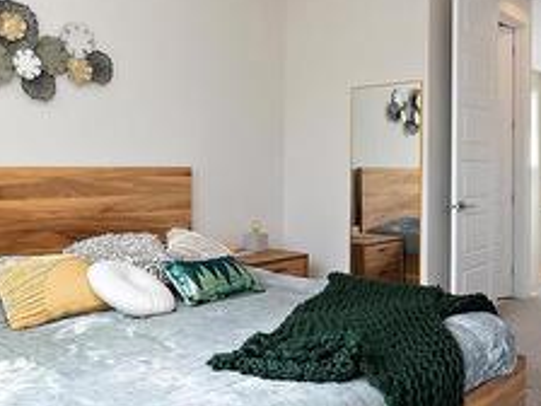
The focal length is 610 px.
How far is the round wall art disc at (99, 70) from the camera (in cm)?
328.8
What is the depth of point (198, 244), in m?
3.063
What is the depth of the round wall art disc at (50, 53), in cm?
308.0
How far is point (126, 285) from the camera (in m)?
2.342
